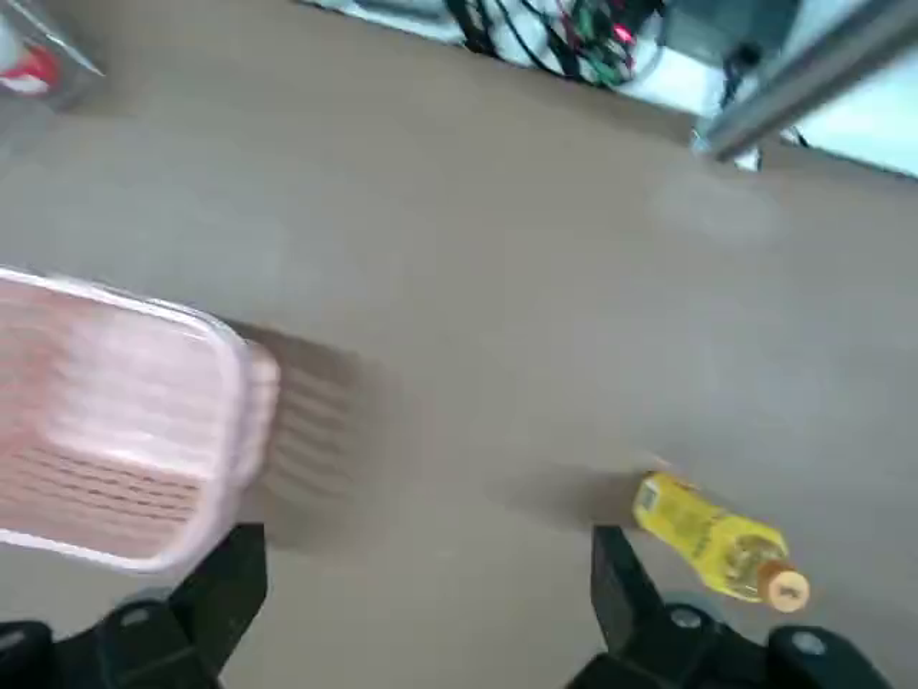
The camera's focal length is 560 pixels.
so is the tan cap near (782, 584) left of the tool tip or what no
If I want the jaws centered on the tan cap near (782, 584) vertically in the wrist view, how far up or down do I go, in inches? 5.0 inches down
